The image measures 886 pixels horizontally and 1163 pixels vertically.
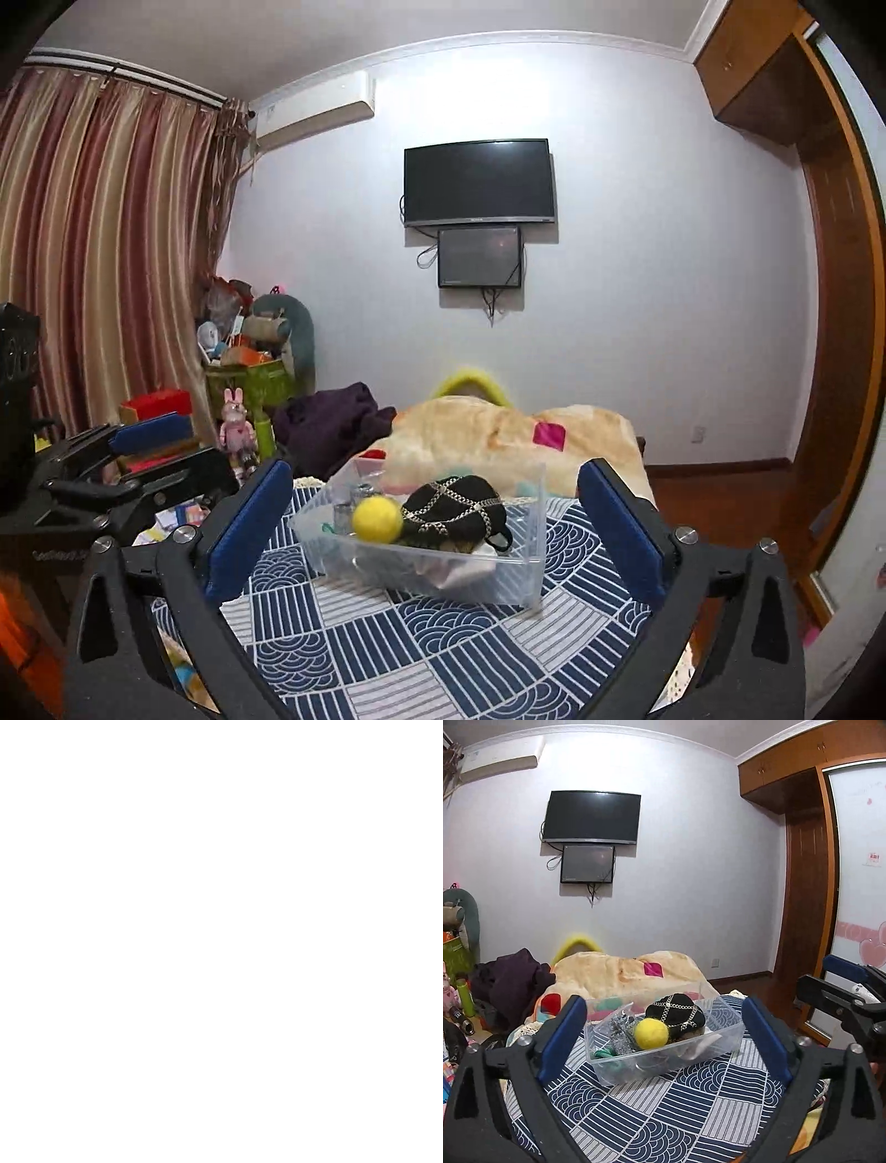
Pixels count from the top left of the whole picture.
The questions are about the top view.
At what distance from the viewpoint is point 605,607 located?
222 mm

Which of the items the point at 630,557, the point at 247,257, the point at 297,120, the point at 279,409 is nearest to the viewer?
the point at 630,557

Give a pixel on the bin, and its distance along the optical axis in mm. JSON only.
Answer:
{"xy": [515, 576], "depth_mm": 245}

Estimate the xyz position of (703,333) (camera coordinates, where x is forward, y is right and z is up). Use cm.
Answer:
(132.4, 137.4, 16.8)

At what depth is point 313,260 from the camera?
6.019 feet

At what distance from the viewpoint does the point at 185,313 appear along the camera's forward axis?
61.57 inches

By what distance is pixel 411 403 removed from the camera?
72.51 inches

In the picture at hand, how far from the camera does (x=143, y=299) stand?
133.8 centimetres

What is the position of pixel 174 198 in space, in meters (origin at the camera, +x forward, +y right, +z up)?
(1.387, -1.495, 0.982)

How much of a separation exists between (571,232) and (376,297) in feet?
3.431

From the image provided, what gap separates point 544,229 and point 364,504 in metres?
1.534

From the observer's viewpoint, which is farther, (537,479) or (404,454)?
(404,454)

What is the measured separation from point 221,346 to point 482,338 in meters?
1.456

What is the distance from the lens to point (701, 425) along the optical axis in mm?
1403

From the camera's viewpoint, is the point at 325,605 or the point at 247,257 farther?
the point at 247,257

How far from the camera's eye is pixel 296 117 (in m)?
1.562

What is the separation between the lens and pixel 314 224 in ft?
5.872

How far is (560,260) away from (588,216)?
269 millimetres
